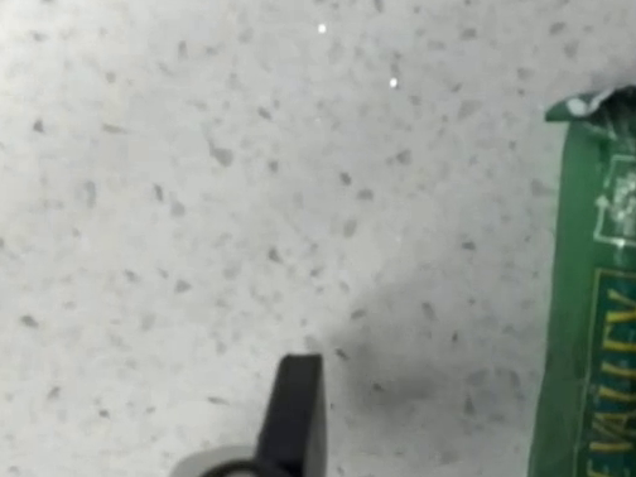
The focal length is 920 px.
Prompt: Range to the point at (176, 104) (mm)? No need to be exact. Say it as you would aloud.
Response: one hundred sixty millimetres

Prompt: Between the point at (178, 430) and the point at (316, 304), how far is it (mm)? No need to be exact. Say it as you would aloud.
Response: thirty-seven millimetres

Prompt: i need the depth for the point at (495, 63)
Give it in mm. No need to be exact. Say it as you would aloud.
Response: one hundred fifty-five millimetres

